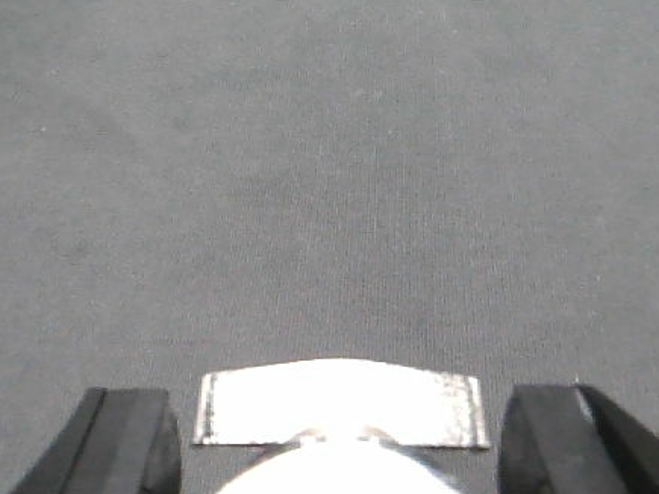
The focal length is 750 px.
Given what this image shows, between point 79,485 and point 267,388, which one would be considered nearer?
point 79,485

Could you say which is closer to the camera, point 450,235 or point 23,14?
point 450,235

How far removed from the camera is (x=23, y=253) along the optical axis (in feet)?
1.597

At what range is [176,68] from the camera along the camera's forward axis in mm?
624

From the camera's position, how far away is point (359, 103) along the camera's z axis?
59.2 centimetres

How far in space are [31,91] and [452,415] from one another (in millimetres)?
553

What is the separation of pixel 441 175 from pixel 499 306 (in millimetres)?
121

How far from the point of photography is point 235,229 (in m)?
0.500

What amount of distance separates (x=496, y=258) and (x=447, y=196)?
0.208 feet

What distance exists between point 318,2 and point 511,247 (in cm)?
33.1

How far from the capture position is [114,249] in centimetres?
49.0

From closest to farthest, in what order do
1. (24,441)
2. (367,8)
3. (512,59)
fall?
(24,441) → (512,59) → (367,8)

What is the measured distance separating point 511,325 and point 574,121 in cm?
20.9

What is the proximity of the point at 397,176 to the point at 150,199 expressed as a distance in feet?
0.571

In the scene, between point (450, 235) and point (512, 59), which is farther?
point (512, 59)

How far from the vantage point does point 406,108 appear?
58.9 cm

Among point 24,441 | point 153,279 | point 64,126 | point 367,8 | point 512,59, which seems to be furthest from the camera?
point 367,8

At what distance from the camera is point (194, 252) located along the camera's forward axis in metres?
0.487

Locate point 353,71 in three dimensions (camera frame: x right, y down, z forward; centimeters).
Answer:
(2.0, -14.6, 62.1)

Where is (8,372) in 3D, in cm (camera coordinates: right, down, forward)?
(-18.0, 7.0, 42.7)

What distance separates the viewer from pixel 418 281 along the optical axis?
1.542 feet

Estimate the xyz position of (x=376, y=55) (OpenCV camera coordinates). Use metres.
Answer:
(0.040, -0.164, 0.638)

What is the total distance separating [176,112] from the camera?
0.584 meters
